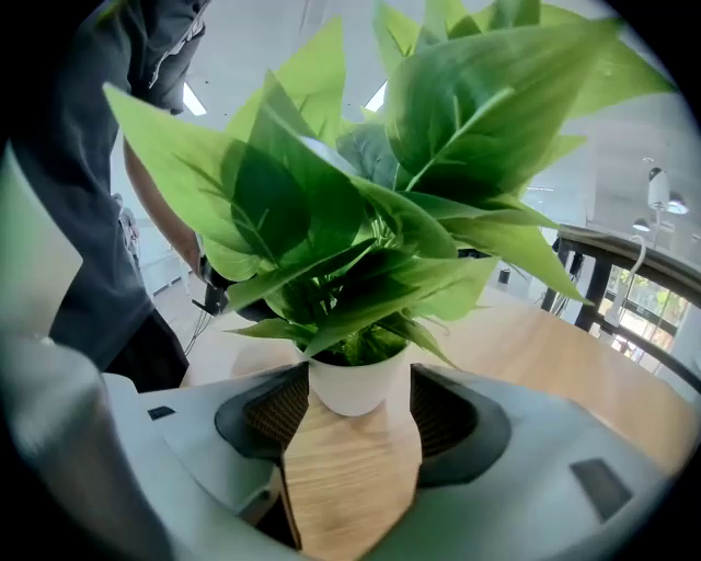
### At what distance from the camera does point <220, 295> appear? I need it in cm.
17.9 cm or so.

